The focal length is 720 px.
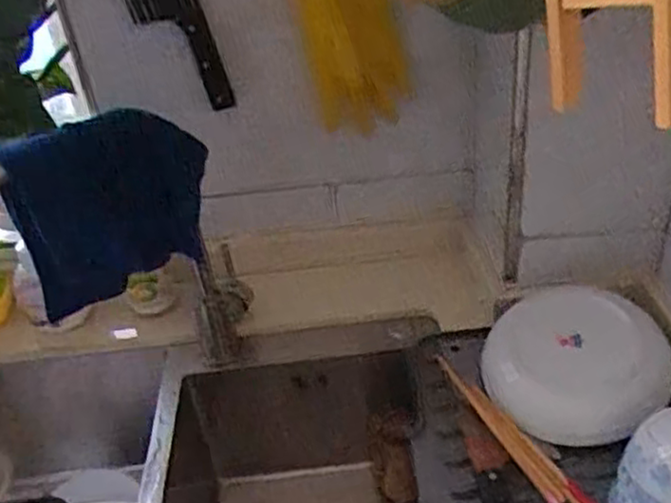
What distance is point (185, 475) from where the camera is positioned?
96.6 centimetres

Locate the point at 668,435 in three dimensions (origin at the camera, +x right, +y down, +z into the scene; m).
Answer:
(0.283, 0.156, 0.600)

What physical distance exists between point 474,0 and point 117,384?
66.4 centimetres

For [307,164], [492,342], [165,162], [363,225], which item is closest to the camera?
[165,162]

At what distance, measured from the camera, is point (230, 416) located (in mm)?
929

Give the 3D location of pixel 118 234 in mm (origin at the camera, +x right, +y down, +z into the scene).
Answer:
(-233, -18, 794)

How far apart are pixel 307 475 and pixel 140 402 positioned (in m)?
0.242

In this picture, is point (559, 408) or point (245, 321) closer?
point (559, 408)

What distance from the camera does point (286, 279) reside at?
3.416 feet

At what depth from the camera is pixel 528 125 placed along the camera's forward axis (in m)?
0.738

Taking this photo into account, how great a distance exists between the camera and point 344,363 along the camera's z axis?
888mm

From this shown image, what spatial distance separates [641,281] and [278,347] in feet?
1.505

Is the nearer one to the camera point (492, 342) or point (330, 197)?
point (492, 342)

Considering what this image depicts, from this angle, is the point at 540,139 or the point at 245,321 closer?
the point at 540,139

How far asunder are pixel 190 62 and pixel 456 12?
348 mm

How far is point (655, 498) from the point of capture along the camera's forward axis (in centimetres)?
58.5

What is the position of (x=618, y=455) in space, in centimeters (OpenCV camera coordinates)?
(26.7, 19.2, 67.0)

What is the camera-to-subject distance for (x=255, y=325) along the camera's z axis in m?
0.925

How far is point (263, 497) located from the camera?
971 millimetres

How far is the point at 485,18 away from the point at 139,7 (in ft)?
1.319

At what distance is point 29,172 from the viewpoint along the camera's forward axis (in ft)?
2.441

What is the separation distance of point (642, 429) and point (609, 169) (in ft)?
0.959

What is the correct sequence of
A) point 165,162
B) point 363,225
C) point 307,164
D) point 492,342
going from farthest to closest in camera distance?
point 363,225 > point 307,164 > point 492,342 > point 165,162
